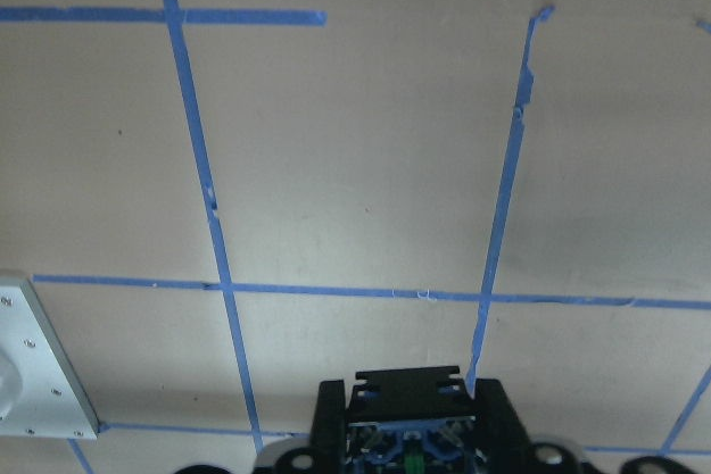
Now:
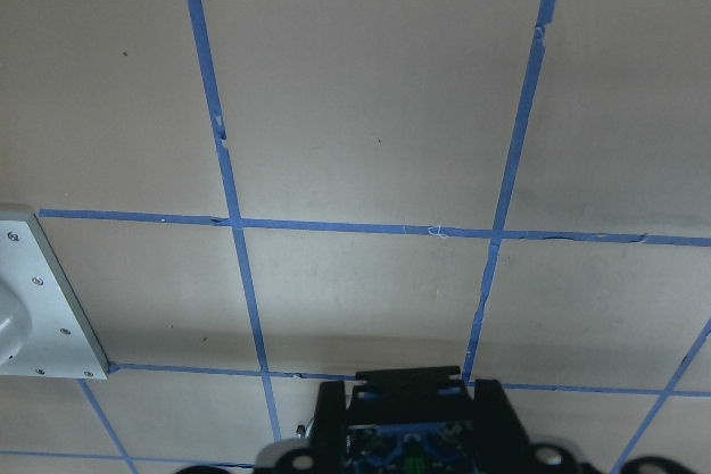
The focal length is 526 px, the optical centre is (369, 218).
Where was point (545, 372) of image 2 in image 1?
[539, 431]
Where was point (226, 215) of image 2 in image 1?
[217, 280]
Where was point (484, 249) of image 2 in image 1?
[473, 312]
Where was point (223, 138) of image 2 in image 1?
[214, 208]
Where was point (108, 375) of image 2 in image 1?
[98, 435]
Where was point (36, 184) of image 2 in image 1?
[30, 251]
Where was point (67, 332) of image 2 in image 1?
[58, 393]
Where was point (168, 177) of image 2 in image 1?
[160, 245]
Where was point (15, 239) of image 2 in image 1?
[8, 303]
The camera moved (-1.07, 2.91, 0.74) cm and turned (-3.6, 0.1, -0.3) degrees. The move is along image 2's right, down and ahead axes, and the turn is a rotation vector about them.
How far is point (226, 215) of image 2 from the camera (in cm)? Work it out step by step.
Same point in image 1: (217, 280)
Lens distortion: small
With the camera's turn undone = (217, 280) rotated by (3.6, -0.1, 0.3) degrees = (217, 246)
Parallax in y = 246 - 215 = 31 px
Pixels from centre = 246 - 218 = 28 px
Depth = (focal length * move down - pixels from centre * move ahead) / parallax = (526 * 2.91 - 28 * 0.74) / 31 = (1530.66 - 20.72) / 31 = 1509.94 / 31 = 48.7 cm
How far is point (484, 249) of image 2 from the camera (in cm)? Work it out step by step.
Same point in image 1: (473, 312)
Lens distortion: small
With the camera's turn undone = (473, 312) rotated by (3.6, -0.1, 0.3) degrees = (471, 279)
Parallax in y = 279 - 249 = 30 px
Pixels from centre = 279 - 218 = 61 px
Depth = (focal length * move down - pixels from centre * move ahead) / parallax = (526 * 2.91 - 61 * 0.74) / 30 = (1530.66 - 45.14) / 30 = 1485.52 / 30 = 49.5 cm
